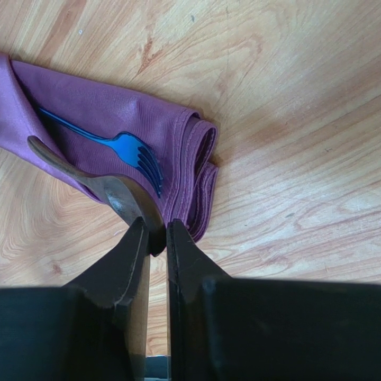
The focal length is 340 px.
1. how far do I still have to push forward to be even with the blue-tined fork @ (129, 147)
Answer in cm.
The blue-tined fork @ (129, 147): 8.3 centimetres.
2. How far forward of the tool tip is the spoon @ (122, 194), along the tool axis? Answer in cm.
2.6 centimetres more.
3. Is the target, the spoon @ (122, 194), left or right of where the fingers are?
Confirmed: left.
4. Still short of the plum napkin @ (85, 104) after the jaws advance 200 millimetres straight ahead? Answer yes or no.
No
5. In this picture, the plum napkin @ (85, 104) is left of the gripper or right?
My answer: left.
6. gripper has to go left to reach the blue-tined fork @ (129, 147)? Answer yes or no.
Yes
